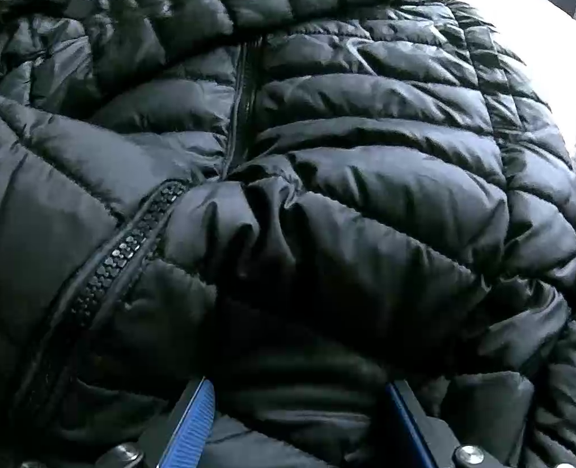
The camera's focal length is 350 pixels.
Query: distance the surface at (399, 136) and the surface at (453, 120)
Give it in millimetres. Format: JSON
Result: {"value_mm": 42}
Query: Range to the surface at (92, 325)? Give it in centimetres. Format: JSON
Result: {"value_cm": 8.8}
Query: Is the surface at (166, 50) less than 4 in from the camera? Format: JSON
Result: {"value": false}
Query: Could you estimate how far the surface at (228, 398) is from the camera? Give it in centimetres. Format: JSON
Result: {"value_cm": 10.5}
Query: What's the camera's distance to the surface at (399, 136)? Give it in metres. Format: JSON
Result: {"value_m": 0.138}
